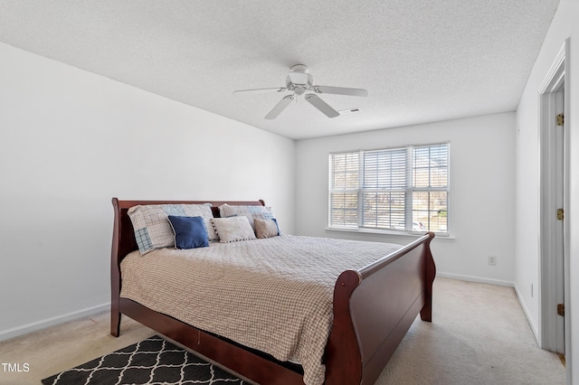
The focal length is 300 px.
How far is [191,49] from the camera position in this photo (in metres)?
2.43

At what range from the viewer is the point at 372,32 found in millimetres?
2158

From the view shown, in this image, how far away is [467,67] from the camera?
2.69m

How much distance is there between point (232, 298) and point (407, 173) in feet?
12.7

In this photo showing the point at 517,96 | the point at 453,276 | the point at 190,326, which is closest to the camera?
the point at 190,326

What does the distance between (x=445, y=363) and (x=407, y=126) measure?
359 cm

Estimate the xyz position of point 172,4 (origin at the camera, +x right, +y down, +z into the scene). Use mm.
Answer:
(-748, -1198, 1894)

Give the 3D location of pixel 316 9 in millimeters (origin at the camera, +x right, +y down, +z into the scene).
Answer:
(171, -1177, 1906)

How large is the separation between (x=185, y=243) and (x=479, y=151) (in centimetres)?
406

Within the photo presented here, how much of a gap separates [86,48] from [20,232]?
1645 mm

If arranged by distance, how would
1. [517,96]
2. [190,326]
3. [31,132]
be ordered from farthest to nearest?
[517,96] → [31,132] → [190,326]

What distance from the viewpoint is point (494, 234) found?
13.4 ft

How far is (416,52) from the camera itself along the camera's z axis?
245 cm

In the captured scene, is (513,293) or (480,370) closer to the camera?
(480,370)

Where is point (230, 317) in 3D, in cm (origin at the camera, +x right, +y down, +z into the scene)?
(-34, 72, 171)

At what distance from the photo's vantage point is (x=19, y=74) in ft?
8.24

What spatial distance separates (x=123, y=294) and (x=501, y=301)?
391 centimetres

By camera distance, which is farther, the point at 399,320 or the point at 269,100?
the point at 269,100

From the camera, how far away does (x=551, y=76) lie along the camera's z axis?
2.02 meters

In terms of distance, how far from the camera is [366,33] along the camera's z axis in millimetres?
2182

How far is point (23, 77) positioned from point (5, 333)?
213 centimetres

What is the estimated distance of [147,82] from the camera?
3.16 m

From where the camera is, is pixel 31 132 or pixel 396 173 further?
pixel 396 173
